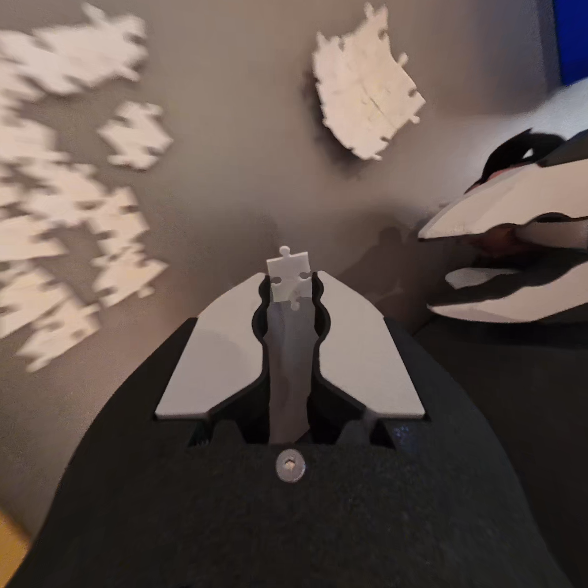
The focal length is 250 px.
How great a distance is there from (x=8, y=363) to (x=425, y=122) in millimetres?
367

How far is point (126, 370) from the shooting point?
0.173 meters

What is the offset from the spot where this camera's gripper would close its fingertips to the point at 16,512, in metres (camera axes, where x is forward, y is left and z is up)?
(0.019, 0.181, -0.153)

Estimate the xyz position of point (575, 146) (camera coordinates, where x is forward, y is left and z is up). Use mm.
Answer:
(110, -125, 65)

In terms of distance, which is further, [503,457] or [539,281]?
[539,281]

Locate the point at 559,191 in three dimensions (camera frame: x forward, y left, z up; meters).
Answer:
(0.114, -0.122, 0.047)

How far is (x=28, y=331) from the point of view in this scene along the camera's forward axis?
0.486 feet

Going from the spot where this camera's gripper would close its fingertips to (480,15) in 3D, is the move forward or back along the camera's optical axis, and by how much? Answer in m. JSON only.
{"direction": "forward", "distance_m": 0.089}

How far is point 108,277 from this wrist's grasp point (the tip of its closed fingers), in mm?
118

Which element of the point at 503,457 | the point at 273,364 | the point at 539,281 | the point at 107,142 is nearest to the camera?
the point at 503,457

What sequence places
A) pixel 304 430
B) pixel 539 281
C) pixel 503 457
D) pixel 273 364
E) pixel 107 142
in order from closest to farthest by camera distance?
pixel 503 457
pixel 539 281
pixel 107 142
pixel 273 364
pixel 304 430

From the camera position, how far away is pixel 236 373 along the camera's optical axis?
72 millimetres

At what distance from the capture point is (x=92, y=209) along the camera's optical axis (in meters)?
0.149

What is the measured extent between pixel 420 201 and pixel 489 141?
0.113 metres

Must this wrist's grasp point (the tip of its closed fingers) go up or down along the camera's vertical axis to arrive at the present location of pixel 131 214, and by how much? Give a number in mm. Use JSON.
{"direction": "up", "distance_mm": 41}

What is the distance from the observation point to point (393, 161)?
0.740 ft

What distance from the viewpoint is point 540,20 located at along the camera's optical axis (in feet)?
0.858

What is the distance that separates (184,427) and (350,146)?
20.8 cm

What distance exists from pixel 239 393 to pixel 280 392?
16.9cm

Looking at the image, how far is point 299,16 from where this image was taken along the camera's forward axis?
0.176 metres

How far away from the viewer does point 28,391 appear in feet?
0.504

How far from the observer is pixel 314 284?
0.120 metres

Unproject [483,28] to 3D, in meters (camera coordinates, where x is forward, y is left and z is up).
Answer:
(0.237, -0.182, 0.254)

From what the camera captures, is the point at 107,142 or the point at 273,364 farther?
the point at 273,364

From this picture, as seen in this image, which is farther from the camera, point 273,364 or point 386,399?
point 273,364

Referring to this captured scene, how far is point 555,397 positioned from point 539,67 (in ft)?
1.148

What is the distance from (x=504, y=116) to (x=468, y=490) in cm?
37.2
